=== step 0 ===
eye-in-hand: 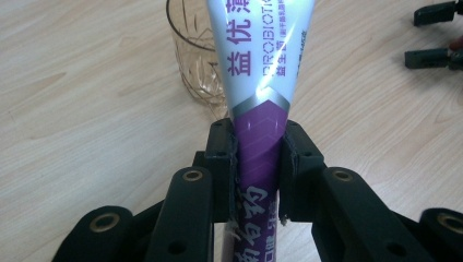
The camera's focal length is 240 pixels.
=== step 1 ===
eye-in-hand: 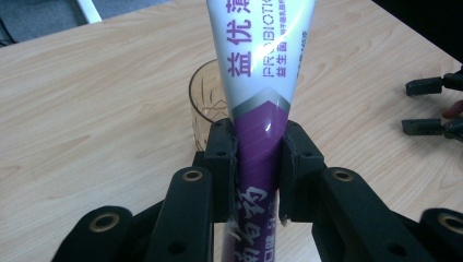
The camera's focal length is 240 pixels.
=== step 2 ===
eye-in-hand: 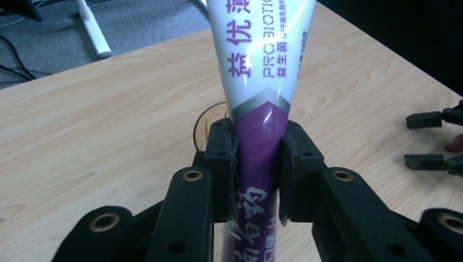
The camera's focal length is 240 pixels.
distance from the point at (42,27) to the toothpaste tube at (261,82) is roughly 70.9 inches
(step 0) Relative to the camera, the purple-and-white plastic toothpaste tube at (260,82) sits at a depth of 3.3 inches.
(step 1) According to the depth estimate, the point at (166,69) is 13.3 inches from the camera.
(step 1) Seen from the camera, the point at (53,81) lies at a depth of 12.2 inches.
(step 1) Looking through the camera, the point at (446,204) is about 10.9 inches away.
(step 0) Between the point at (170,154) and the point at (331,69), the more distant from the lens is the point at (331,69).
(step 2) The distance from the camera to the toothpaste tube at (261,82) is 3.3 inches.
